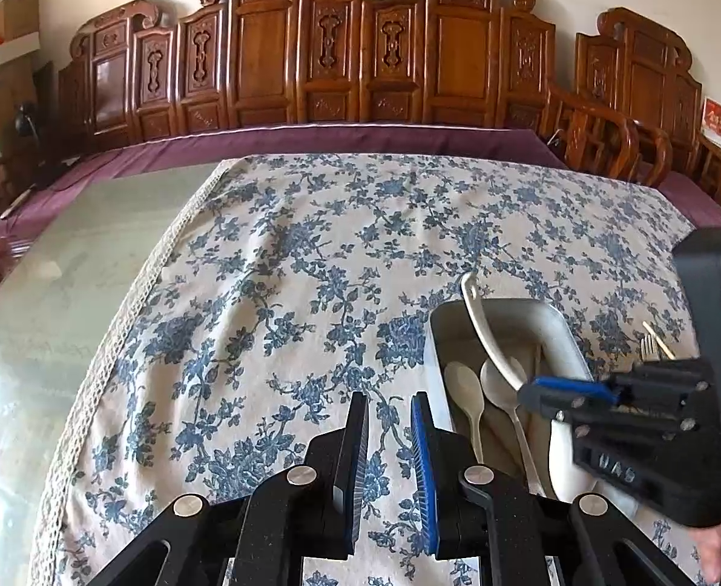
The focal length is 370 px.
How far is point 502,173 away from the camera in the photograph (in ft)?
2.078

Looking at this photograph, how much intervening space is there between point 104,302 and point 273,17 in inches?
46.57

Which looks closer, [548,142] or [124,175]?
[124,175]

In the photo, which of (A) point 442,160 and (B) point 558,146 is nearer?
(A) point 442,160

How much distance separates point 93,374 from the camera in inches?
12.16

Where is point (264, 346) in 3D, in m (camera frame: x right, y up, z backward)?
(-0.090, -0.049, -0.338)

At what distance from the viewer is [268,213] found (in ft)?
1.680

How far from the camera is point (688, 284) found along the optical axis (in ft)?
0.284

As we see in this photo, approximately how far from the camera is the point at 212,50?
109.9 centimetres

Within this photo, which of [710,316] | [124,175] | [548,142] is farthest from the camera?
[548,142]

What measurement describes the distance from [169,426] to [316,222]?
32.1 centimetres

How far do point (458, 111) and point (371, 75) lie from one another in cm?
33.3

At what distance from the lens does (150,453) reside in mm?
250

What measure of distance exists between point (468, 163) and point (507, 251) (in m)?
0.290

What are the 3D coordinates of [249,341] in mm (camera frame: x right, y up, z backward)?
(-107, -45, -344)

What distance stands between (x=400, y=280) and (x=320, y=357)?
0.429 ft

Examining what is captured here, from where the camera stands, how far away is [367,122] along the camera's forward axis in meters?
1.224

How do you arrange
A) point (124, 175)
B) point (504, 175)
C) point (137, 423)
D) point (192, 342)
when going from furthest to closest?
point (124, 175), point (504, 175), point (192, 342), point (137, 423)

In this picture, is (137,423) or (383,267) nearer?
(137,423)

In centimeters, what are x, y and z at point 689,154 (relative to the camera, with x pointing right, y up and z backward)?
(144.6, 65.7, -109.0)

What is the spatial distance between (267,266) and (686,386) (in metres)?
0.408

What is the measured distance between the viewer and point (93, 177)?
102.2cm

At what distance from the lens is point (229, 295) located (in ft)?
1.264
